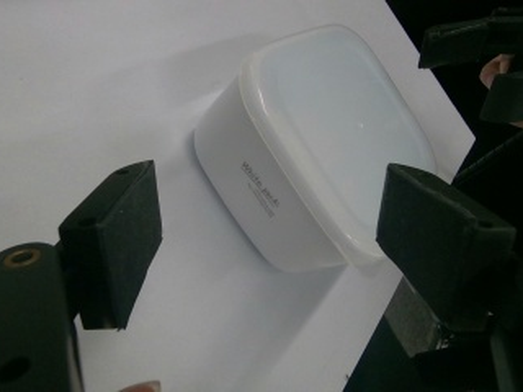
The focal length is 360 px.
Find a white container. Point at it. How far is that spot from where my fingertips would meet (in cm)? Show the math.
Where the fingertips would meet: at (262, 180), depth ~ 10.8 cm
White container: at (308, 126), depth ~ 15.6 cm
Forward = object depth - fingertip depth = 15.6 - 10.8 = 4.8 cm
Right of the fingertips ~ 2.2 cm
Down from the fingertips ~ -2.6 cm
Distance = sqrt(forward**2 + right**2 + down**2) = sqrt(4.8**2 + 2.2**2 + (-2.6)**2) = 5.9 cm
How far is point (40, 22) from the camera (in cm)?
17.1
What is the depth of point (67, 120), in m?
0.162
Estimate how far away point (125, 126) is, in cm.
17.8
